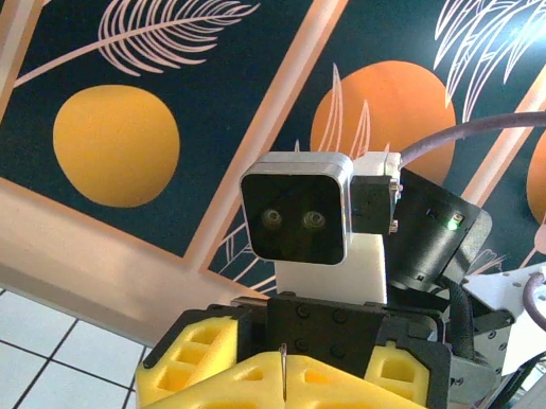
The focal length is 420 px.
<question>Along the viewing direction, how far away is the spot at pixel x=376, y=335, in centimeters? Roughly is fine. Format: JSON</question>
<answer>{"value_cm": 16}</answer>
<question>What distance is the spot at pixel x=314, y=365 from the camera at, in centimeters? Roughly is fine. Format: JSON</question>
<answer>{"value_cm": 8}</answer>
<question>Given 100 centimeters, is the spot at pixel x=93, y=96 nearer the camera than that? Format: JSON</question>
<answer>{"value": true}</answer>
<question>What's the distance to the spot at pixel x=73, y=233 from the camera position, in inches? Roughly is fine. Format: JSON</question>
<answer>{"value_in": 25}</answer>
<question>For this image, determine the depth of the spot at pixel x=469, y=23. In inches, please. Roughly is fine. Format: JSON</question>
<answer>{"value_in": 24}</answer>
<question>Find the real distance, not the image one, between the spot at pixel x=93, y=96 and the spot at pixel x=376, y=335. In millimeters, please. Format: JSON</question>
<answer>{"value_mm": 553}</answer>
